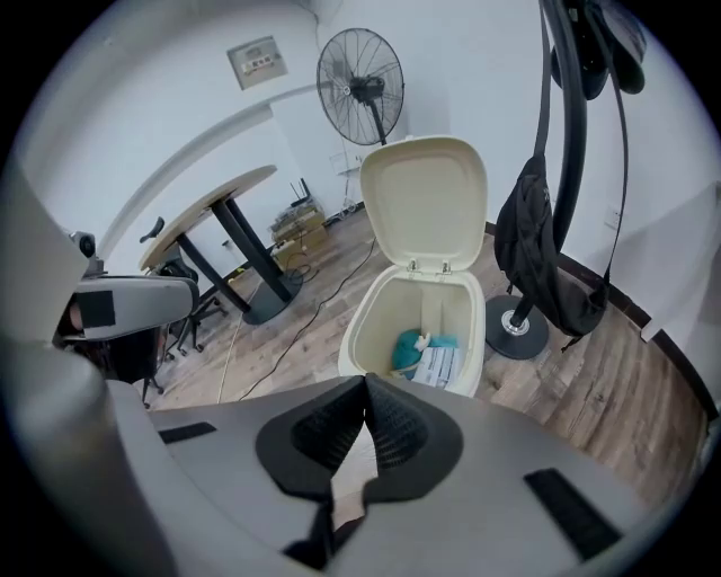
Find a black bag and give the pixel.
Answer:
[542, 265]

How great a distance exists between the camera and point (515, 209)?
0.247 m

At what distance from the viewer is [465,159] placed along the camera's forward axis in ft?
0.542

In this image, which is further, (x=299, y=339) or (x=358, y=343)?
(x=299, y=339)

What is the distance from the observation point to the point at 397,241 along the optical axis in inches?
12.77

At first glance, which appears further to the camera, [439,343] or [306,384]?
[306,384]

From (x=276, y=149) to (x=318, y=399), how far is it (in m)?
2.148

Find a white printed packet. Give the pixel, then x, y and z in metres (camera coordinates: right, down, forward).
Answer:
(441, 364), at (0.214, 0.213, 0.432)

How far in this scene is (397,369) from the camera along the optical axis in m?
0.481

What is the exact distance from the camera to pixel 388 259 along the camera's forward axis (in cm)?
111.8

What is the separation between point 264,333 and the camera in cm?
98.5

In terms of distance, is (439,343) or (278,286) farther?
(278,286)

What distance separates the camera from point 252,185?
37.37 inches

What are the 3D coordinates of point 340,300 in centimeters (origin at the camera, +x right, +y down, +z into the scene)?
(-13.9, 6.7, 98.3)

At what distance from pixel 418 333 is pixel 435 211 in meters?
0.398

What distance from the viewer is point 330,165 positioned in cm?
162.3

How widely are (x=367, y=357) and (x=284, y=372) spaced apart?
0.630m

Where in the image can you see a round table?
[214,198]

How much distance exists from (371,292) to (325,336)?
0.592m

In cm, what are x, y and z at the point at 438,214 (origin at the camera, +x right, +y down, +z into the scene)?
(11.7, -11.7, 24.5)
